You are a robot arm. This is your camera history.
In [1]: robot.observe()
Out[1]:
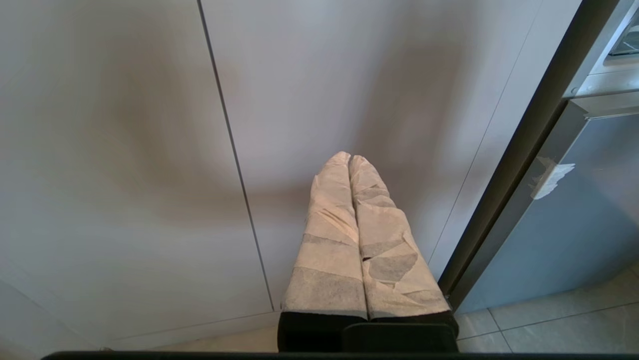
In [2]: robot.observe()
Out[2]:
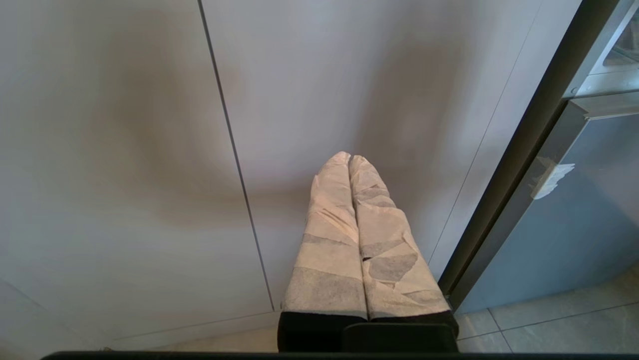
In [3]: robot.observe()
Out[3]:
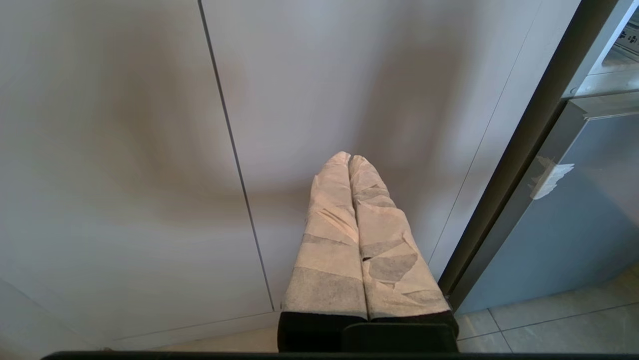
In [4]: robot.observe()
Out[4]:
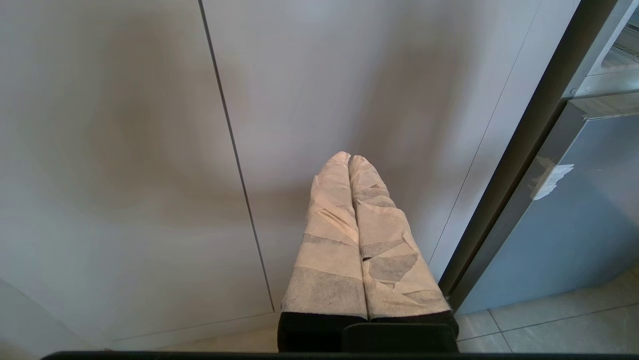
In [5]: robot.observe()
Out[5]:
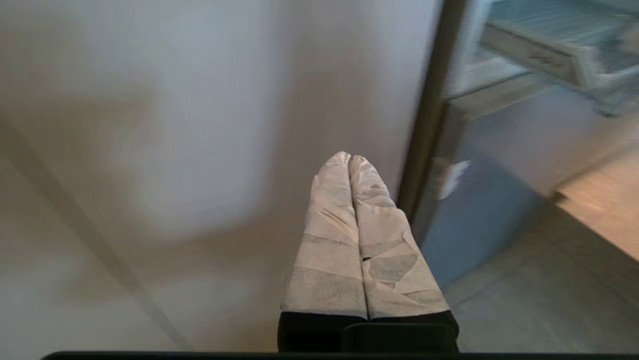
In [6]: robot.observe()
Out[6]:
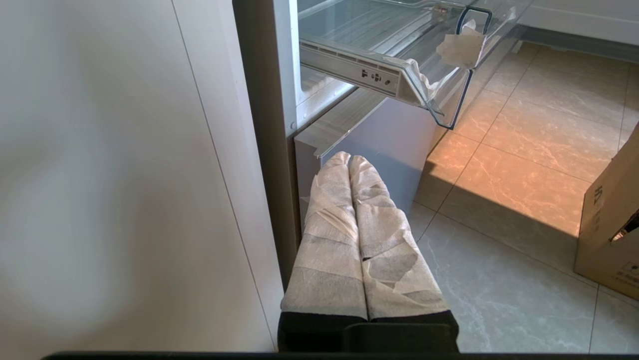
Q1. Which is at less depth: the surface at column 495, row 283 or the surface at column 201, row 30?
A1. surface at column 201, row 30

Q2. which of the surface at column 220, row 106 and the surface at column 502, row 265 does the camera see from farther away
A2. surface at column 502, row 265

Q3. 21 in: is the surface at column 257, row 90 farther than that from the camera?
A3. no

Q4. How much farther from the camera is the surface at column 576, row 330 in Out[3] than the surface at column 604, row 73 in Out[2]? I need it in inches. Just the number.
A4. 18.8

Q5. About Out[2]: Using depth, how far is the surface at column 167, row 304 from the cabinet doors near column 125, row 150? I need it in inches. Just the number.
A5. 18.1

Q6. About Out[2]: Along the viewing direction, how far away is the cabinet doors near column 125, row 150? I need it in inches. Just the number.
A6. 17.6

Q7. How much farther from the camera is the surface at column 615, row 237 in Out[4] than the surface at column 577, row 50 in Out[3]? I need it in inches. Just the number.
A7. 13.6

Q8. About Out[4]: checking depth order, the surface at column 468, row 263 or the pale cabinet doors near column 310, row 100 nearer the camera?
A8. pale cabinet doors near column 310, row 100

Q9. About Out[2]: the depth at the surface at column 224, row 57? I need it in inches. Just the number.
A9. 15.3

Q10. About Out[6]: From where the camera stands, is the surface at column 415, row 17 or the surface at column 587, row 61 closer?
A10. surface at column 415, row 17

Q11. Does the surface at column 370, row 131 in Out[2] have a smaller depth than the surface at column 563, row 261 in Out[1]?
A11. yes

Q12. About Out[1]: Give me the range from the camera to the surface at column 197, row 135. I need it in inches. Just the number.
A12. 17.9

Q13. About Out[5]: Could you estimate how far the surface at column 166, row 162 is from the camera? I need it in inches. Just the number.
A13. 14.9

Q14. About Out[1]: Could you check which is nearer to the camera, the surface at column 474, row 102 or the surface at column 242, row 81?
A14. surface at column 242, row 81

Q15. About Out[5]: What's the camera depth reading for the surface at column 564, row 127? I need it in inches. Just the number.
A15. 27.5

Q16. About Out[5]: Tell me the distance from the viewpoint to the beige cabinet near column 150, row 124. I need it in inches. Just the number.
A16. 13.4

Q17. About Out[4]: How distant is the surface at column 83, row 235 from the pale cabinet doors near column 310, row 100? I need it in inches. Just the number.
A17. 17.1

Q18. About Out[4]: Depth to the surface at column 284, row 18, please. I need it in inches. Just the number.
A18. 14.6

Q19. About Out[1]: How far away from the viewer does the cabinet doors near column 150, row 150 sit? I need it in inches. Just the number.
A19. 17.9

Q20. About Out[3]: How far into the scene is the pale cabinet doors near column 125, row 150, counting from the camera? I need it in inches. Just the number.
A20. 17.6

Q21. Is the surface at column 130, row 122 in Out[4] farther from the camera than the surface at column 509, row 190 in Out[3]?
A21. no

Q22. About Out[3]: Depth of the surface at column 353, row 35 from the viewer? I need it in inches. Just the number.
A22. 15.8

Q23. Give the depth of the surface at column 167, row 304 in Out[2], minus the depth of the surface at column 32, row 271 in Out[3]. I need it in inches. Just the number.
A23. 7.3

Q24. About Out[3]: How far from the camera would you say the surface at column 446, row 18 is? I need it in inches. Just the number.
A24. 16.2

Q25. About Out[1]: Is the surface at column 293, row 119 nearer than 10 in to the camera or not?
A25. no

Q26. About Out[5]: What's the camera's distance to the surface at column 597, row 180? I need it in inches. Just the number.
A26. 54.9

